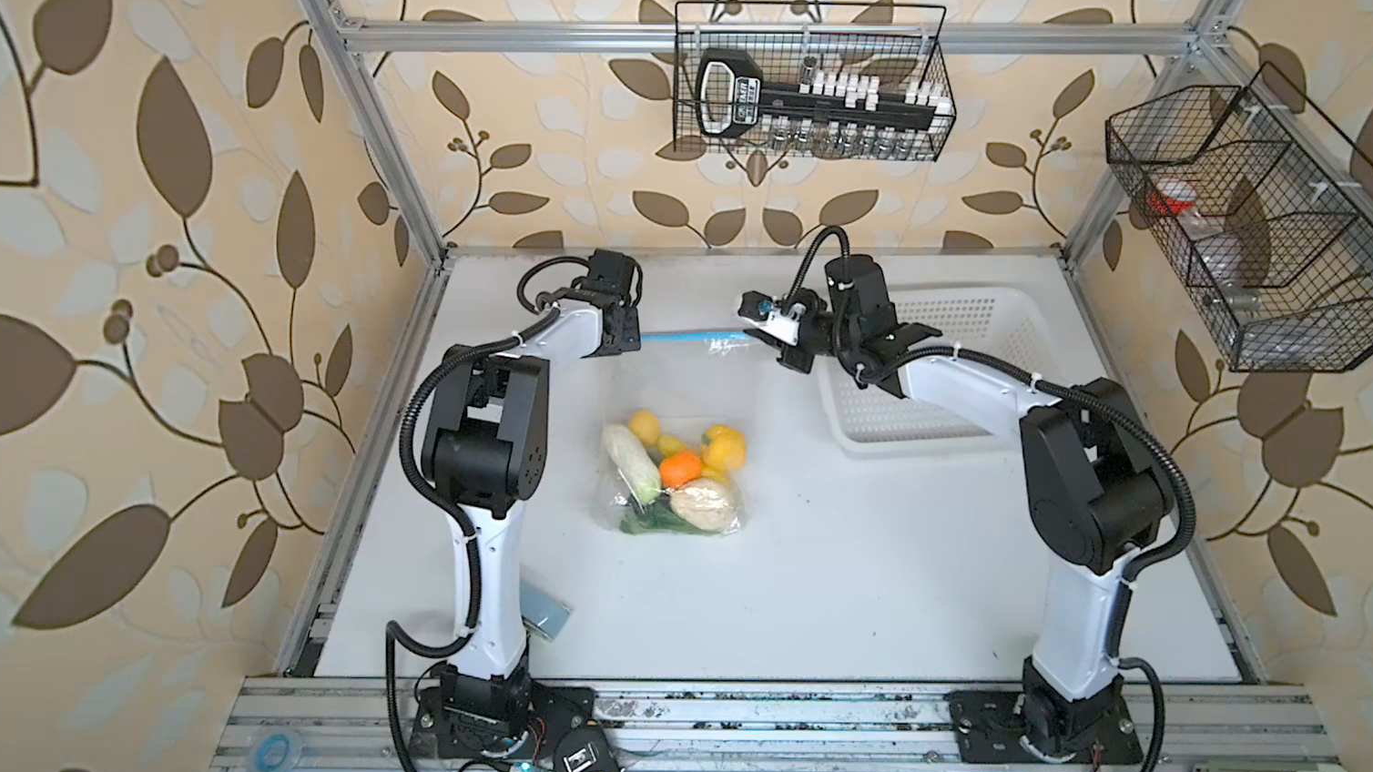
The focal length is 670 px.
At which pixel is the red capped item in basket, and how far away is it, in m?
(1178, 196), 0.822 m
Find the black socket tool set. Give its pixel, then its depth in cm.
(735, 97), 85.6 cm
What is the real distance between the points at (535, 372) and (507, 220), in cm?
71.0
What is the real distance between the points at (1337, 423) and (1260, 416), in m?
0.151
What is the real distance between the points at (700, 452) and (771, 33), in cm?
57.7
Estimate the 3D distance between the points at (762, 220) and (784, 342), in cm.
42.8
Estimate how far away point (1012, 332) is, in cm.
104.5
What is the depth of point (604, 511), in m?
0.872
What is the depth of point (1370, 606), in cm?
71.2
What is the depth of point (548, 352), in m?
0.648
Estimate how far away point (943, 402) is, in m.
0.648
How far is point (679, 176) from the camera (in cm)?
113.5
